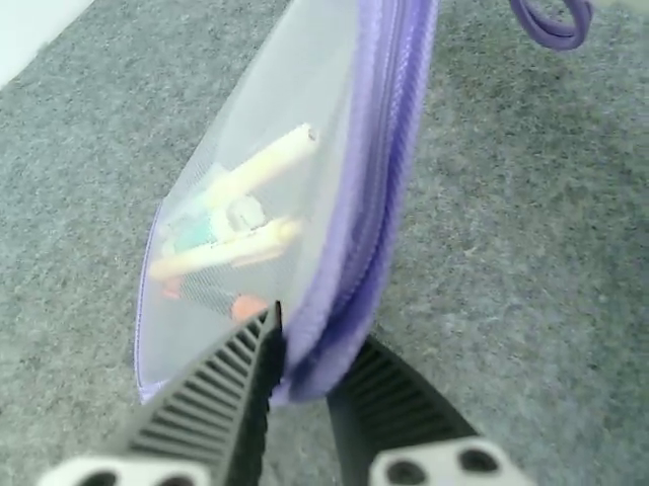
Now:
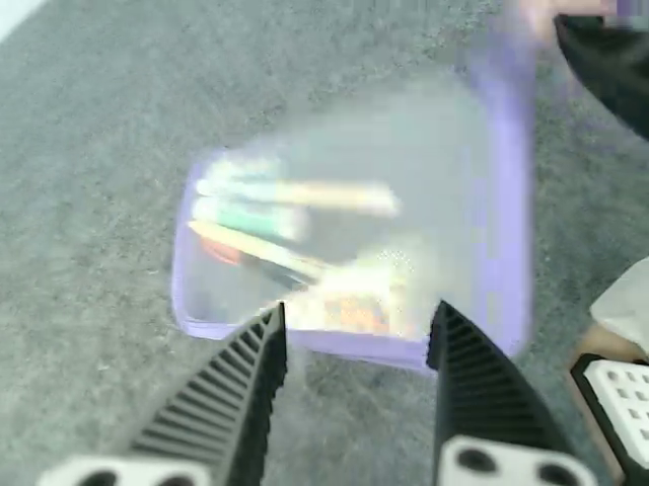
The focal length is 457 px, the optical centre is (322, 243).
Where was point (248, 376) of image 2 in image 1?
on the gripper
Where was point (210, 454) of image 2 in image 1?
on the gripper
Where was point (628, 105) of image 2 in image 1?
moved
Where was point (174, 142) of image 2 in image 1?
[134, 211]
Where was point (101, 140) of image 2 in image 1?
[55, 220]
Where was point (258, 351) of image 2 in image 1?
on the gripper
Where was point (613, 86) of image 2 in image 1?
moved
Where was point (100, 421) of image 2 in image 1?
out of view
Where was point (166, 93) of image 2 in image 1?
[125, 160]
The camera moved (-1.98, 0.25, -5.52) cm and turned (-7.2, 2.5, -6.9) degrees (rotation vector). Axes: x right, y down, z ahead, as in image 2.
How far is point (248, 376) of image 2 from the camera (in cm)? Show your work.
Match in image 1: it moves with the camera, so can't triangulate
Depth by eye ≈ 10.0 cm
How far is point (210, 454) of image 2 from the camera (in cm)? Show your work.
Match in image 1: it moves with the camera, so can't triangulate
Depth by eye ≈ 7.8 cm
